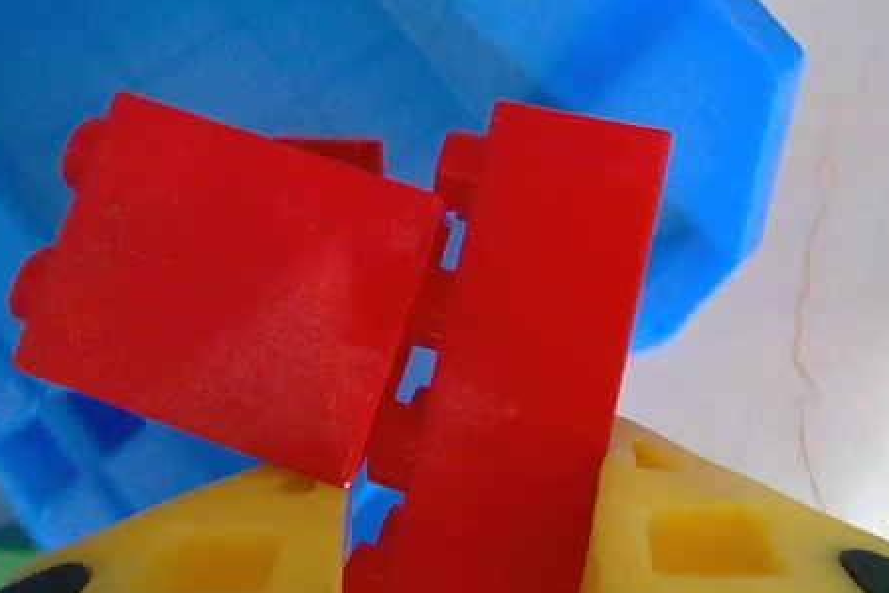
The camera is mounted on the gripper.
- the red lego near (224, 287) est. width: 4 centimeters
